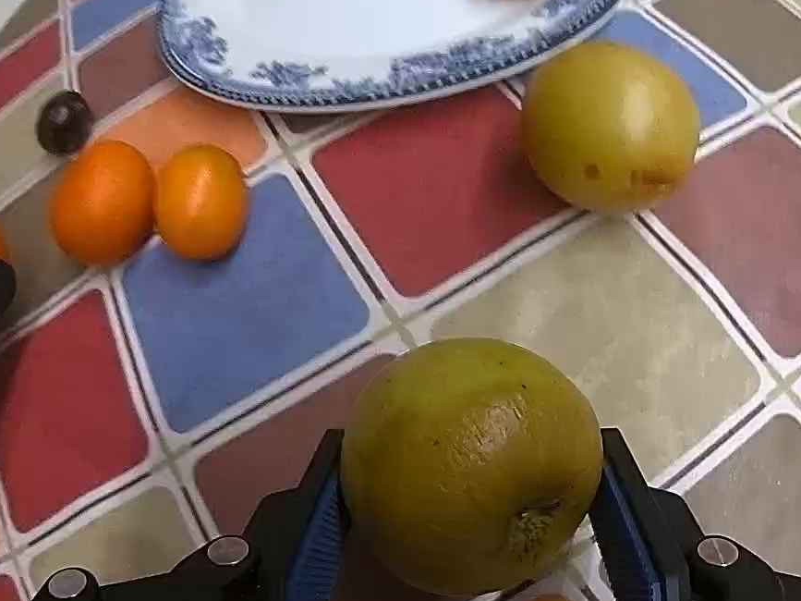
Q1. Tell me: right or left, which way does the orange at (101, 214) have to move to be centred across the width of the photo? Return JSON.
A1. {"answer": "right"}

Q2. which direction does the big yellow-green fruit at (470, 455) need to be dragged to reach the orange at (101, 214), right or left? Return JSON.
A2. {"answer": "left"}

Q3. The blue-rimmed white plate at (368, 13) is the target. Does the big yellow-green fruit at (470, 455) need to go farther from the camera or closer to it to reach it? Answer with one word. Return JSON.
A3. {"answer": "farther"}

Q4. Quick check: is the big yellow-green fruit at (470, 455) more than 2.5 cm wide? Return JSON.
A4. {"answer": true}

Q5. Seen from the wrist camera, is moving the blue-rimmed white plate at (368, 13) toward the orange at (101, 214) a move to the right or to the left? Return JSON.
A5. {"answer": "left"}

